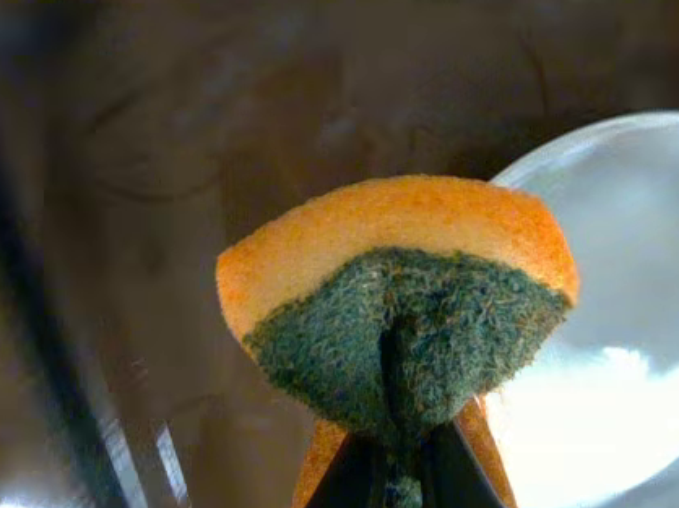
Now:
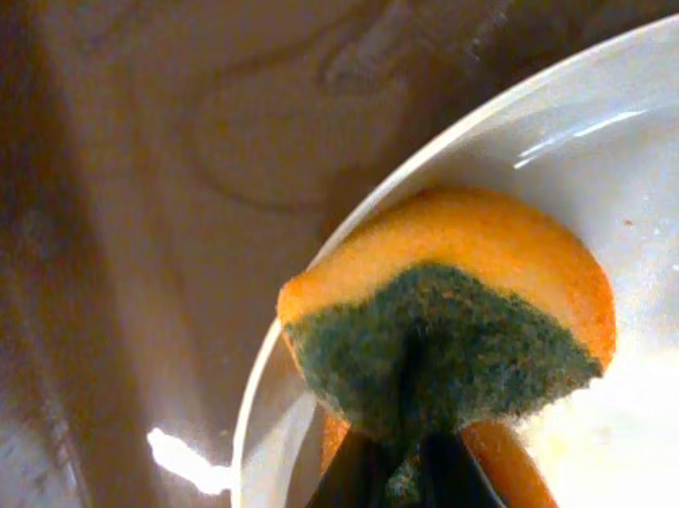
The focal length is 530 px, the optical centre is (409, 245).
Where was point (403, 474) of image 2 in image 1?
on the gripper
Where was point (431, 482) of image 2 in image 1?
on the gripper
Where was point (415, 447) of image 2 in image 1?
on the gripper
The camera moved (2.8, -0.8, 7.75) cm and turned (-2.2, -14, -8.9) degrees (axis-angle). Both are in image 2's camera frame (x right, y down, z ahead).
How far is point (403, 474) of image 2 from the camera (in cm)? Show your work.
Same point in image 1: it moves with the camera, so can't triangulate
Estimated depth: about 6.8 cm
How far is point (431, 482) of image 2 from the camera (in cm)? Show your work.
Same point in image 1: it moves with the camera, so can't triangulate
Estimated depth: about 6.4 cm
